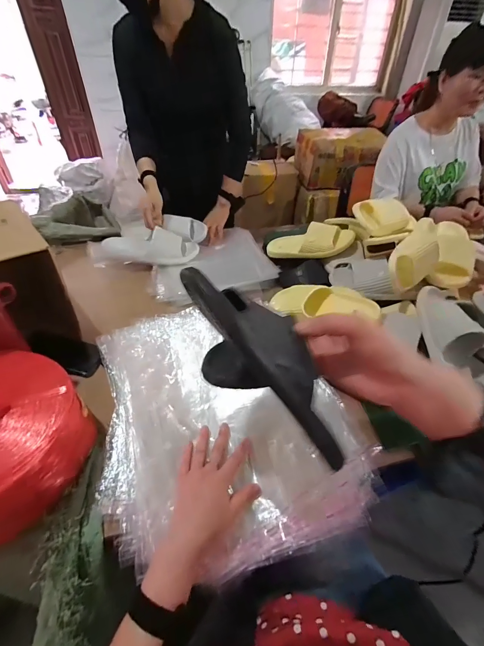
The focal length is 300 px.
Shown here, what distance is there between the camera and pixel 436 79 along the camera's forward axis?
1247 mm

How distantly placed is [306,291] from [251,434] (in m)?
0.378

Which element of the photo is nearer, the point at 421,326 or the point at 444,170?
the point at 421,326

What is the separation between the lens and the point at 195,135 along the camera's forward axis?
1091 mm

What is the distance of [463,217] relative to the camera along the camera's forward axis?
1.212m

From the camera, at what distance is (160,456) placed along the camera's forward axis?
1.473 ft

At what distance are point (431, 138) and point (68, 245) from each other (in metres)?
1.602

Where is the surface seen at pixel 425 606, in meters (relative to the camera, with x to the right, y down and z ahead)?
(0.277, 0.428, 0.450)

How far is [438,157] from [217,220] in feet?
3.551

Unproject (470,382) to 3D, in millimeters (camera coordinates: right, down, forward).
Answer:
(199, 51, 260)

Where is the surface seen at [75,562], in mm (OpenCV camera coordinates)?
(-225, 323, 402)

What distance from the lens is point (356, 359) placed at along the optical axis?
0.877 ft

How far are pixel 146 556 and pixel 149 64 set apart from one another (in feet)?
4.147

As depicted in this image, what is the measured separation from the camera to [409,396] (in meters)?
0.258

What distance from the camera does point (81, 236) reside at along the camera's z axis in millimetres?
1072

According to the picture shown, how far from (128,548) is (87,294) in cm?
61.9

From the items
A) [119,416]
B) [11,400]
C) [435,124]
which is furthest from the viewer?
[435,124]

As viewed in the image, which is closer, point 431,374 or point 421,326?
point 431,374

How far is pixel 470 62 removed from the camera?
46.78 inches

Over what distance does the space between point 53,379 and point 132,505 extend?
8.95 inches

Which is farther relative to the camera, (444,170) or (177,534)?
(444,170)

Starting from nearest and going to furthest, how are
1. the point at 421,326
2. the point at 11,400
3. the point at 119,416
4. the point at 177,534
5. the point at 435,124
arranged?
the point at 177,534
the point at 11,400
the point at 119,416
the point at 421,326
the point at 435,124

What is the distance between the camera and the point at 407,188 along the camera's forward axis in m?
1.394
